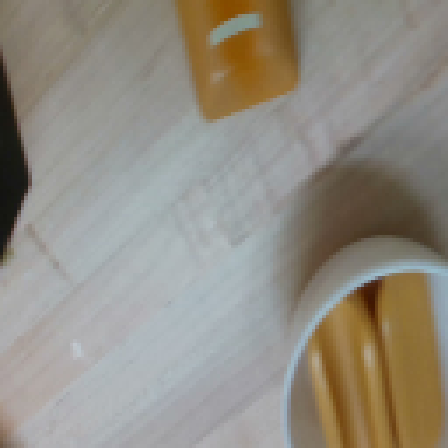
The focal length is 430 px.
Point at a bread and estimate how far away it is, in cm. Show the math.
Location: (239, 54)
Endpoints: (190, 61), (297, 43)
Apparent size = √((297 - 190)² + (61 - 43)²) = 109 px
Physical size ≈ 4.8 cm
Depth = focal length · physical size / apparent size = 430 · 4.8 / 109 = 18.9 cm
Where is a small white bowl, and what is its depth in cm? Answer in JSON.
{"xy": [376, 341], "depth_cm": 20.8}
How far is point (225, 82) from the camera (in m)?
0.188
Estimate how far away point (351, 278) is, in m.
0.195
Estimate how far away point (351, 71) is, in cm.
21.1
